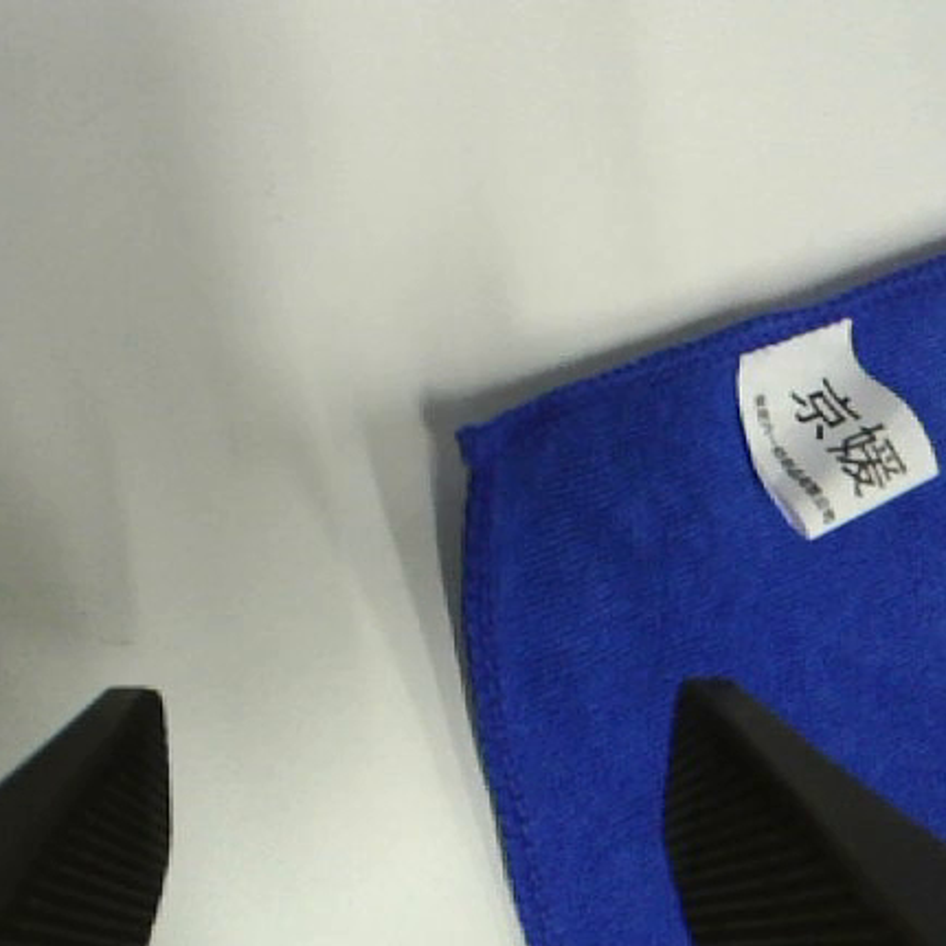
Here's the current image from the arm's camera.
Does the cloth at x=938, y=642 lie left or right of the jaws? right
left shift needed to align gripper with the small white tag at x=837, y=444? no
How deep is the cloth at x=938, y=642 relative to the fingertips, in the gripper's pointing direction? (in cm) 7.3 centimeters
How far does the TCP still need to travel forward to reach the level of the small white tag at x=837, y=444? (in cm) 6.3 centimeters
